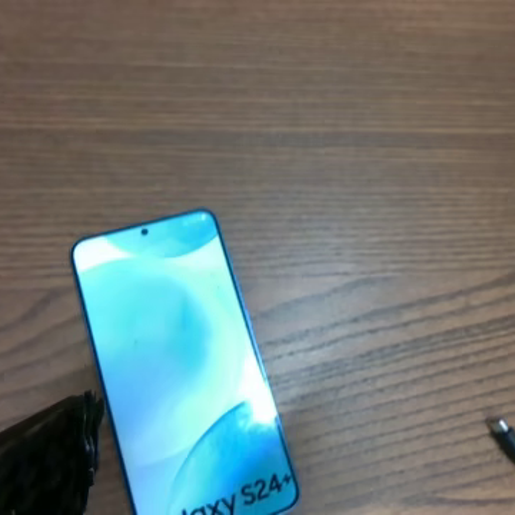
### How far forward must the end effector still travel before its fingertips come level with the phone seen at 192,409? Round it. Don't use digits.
ten centimetres

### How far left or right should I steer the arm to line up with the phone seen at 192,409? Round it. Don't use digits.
left by six centimetres

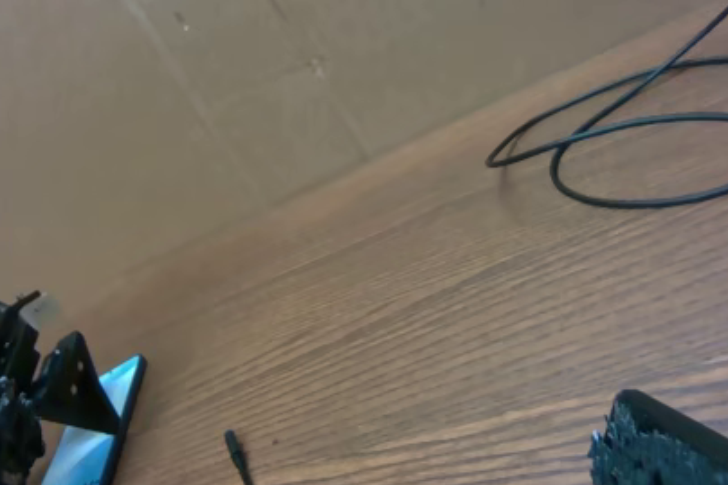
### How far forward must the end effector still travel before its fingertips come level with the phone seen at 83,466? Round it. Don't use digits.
twenty-five centimetres

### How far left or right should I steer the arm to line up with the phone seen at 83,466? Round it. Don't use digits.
left by nineteen centimetres

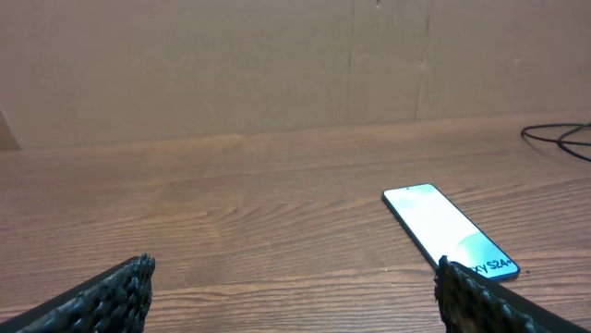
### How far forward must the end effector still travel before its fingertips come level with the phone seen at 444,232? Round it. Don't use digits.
twenty centimetres

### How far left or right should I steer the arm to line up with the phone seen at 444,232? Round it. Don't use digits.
right by seventeen centimetres

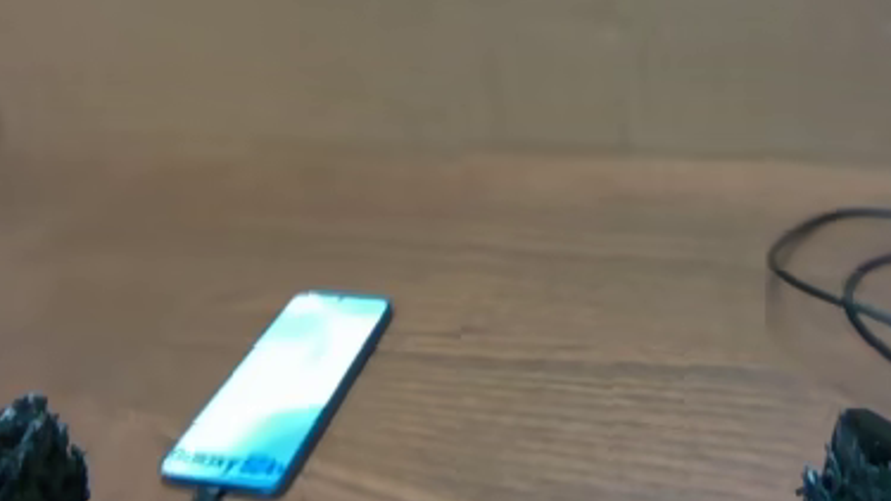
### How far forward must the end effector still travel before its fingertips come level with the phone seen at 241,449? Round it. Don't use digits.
twenty-three centimetres

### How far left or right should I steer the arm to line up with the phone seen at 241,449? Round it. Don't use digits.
left by eleven centimetres

